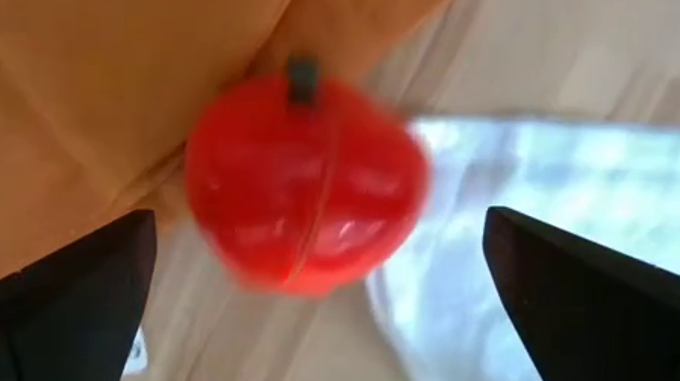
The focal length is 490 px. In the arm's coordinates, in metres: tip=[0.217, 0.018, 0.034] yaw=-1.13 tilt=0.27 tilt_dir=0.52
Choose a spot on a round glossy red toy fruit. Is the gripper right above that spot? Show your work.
Round glossy red toy fruit: pixel (308, 168)
Spot straight below the gripper: (326, 228)
Gap right in the image ≈ -0.005 m
Gap up in the image ≈ 0.013 m
Image right, in the arm's axes = (cos(yaw), sin(yaw)) = (cos(-1.13), sin(-1.13)) = (0.427, -0.904)
Image up, in the arm's axes = (-sin(yaw), cos(yaw)) = (0.904, 0.427)
Move = gap right × image right + gap up × image up = -0.005 × (0.427, -0.904) + 0.013 × (0.904, 0.427) = (0.010, 0.010) m
New position = tip + move = (0.217, 0.018) + (0.010, 0.010) = (0.227, 0.028) m
Distance to move = √(0.010² + 0.010²) = 0.014 m
Lined up (within 0.02 m)? 0.014 < 0.02, so yes
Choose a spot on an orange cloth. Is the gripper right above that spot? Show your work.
Orange cloth: pixel (32, 9)
Spot straight below the gripper: (326, 228)
Gap right in the image ≈ -0.086 m
Gap up in the image ≈ 0.055 m
Image right, in the arm's axes = (cos(yaw), sin(yaw)) = (cos(-1.13), sin(-1.13)) = (0.427, -0.904)
Image up, in the arm's axes = (-sin(yaw), cos(yaw)) = (0.904, 0.427)
Move = gap right × image right + gap up × image up = -0.086 × (0.427, -0.904) + 0.055 × (0.904, 0.427) = (0.013, 0.101) m
New position = tip + move = (0.217, 0.018) + (0.013, 0.101) = (0.230, 0.119) m
Distance to move = √(0.013² + 0.101²) = 0.102 m
Lined up (within 0.02 m)? 0.102 ≥ 0.02, so no
